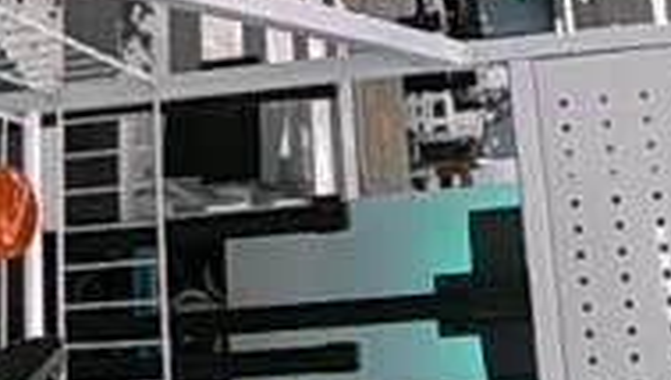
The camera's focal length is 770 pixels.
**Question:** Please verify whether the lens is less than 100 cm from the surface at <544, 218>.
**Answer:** Yes.

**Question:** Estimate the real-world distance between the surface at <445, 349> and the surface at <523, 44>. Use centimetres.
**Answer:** Roughly 176.6 cm.

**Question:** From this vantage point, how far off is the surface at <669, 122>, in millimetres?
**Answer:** Roughly 468 mm.

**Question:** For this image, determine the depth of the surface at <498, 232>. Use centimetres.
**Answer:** Roughly 144.9 cm.

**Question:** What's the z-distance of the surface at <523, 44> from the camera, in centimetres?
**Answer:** Roughly 49.1 cm.

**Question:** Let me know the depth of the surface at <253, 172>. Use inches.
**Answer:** Roughly 83.0 in.

